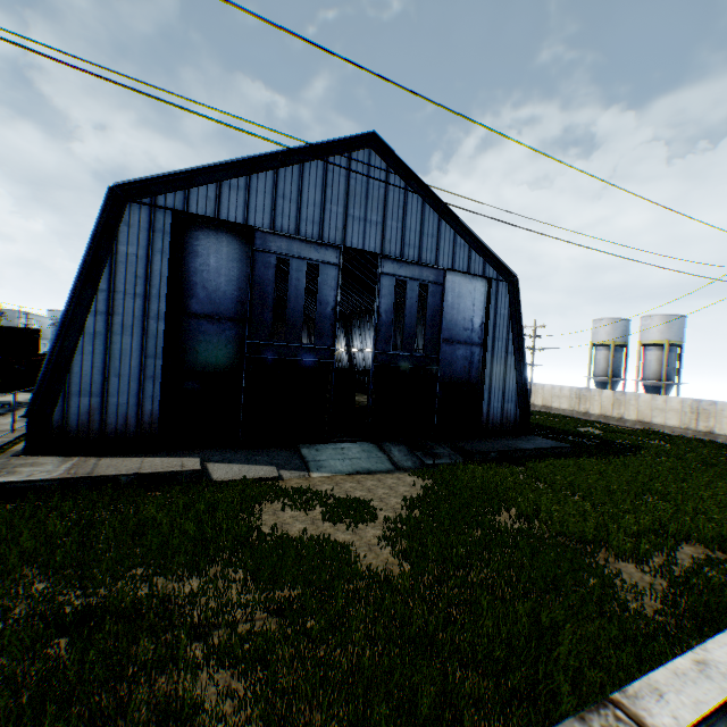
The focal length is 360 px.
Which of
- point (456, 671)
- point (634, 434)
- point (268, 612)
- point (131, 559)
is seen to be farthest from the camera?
point (634, 434)

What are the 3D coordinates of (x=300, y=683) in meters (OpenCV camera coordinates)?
(-0.93, 4.72, 5.36)

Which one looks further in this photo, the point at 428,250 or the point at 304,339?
the point at 304,339

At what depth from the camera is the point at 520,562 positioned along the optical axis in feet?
31.2

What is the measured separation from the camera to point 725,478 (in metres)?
19.2

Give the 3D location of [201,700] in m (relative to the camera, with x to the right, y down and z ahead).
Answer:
(-2.31, 4.80, 5.18)

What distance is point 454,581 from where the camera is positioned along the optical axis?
858 cm

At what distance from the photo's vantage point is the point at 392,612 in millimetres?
7570

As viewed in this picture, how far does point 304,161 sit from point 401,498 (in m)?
16.6

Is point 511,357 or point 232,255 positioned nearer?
point 232,255

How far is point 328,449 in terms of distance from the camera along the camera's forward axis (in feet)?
59.8

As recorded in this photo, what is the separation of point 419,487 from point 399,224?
14.5 metres

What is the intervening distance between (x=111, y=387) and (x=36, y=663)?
12062mm

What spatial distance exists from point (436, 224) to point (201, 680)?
22.5m

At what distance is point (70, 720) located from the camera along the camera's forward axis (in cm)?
469

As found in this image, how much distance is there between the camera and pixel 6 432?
1903 centimetres

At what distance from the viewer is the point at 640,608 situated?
27.2 feet

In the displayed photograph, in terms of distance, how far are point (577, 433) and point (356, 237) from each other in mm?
24941

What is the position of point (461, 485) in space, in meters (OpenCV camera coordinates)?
(4.03, 5.00, 14.90)

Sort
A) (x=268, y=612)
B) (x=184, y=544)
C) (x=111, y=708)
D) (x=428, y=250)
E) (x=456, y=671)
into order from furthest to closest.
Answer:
(x=428, y=250)
(x=184, y=544)
(x=268, y=612)
(x=456, y=671)
(x=111, y=708)

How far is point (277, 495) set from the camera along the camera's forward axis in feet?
43.0

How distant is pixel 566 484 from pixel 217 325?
17.5 meters

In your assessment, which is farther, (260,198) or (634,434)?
(634,434)
